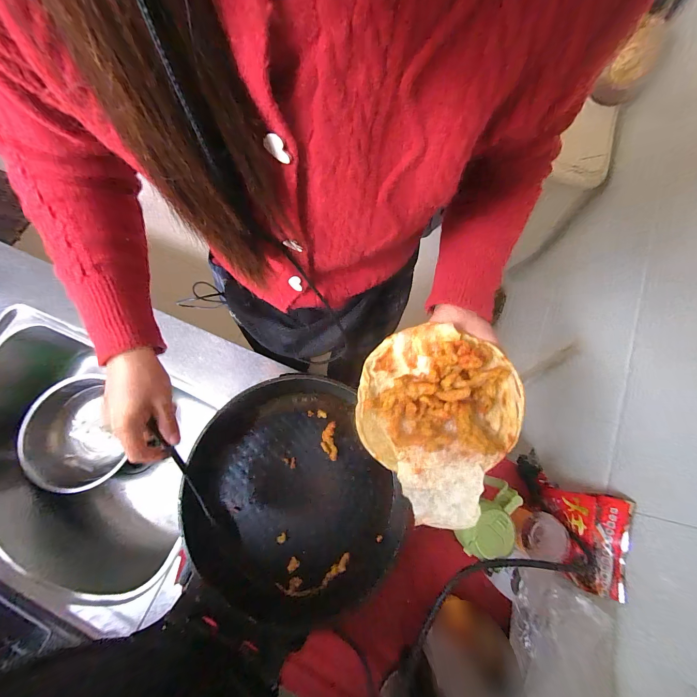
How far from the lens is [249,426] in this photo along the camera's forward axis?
49.8 centimetres

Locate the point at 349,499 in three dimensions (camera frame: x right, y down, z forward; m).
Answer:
(0.002, 0.230, 0.473)

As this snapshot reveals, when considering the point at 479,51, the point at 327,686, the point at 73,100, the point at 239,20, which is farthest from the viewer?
the point at 327,686

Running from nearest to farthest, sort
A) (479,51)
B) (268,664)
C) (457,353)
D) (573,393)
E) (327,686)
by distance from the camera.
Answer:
(479,51)
(457,353)
(268,664)
(327,686)
(573,393)

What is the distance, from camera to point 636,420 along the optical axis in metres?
0.442

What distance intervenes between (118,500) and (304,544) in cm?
53.2

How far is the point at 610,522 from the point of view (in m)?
0.372

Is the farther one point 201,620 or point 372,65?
point 201,620

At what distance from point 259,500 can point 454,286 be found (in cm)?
41.4

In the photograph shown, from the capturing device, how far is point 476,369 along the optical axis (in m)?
0.323

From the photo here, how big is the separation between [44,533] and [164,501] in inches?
7.71

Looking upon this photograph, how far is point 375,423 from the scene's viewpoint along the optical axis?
13.18 inches

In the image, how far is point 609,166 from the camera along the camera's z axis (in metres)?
0.783

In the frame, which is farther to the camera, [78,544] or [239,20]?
[78,544]

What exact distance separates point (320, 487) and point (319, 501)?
0.80 inches

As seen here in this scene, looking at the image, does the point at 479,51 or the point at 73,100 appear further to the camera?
the point at 73,100

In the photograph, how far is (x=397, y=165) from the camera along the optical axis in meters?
0.223

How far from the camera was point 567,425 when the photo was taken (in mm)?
549

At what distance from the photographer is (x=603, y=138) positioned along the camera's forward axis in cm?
76.5

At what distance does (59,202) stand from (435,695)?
630 millimetres

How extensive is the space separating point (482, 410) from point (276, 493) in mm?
332

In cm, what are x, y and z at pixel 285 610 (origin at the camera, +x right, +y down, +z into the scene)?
(-8.3, 34.5, 40.8)

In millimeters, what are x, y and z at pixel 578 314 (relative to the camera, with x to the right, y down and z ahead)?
(511, -74, 689)
